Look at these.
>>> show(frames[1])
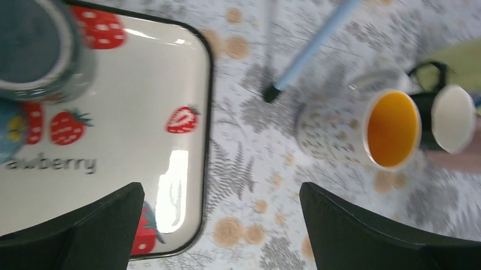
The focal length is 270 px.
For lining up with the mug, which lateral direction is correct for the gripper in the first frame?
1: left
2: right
2: right
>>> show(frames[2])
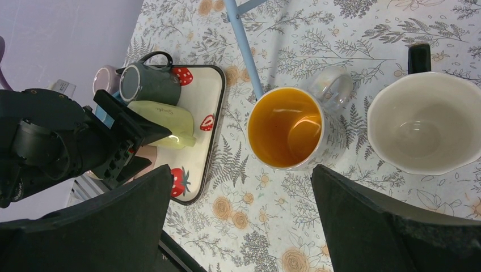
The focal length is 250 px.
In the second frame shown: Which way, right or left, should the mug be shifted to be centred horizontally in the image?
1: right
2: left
2: left
